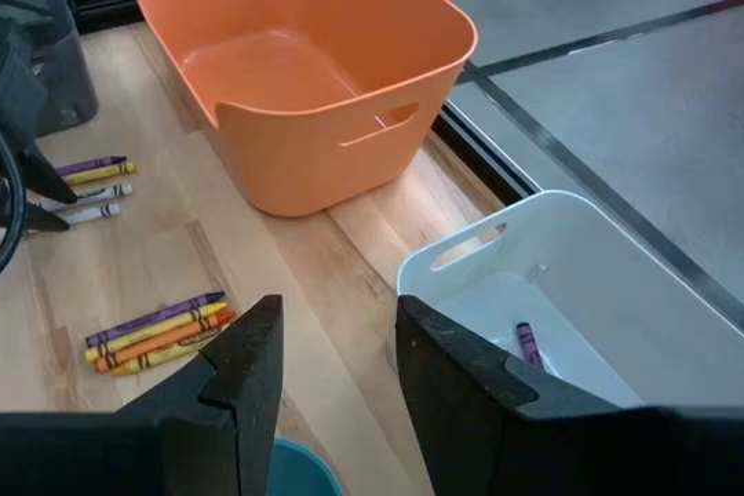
Relative to the gripper in the camera image, which side does the purple crayon seen at (208,298) leave unoccupied, left or right? Format: JSON Answer: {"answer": "right"}
If the robot shifts sideways to the camera's left, does it go away from or toward the yellow crayon seen at (123,342)? Format: JSON Answer: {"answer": "toward"}
